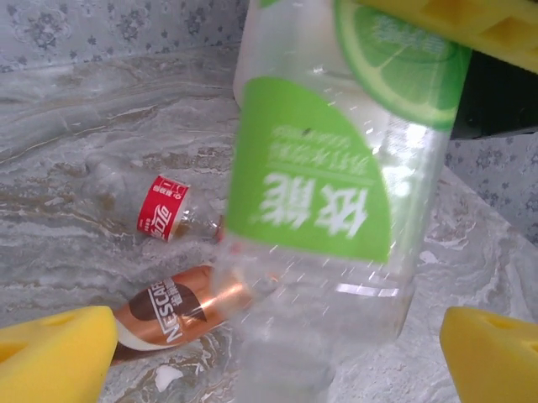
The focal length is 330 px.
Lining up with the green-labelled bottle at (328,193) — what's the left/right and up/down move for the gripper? Right 0.5 inches, up 1.5 inches.
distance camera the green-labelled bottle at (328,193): Approximately 3.1 inches.
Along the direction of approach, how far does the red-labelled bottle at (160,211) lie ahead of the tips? Approximately 7.8 inches.
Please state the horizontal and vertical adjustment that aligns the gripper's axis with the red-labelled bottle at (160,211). Left 4.2 inches, down 2.6 inches.
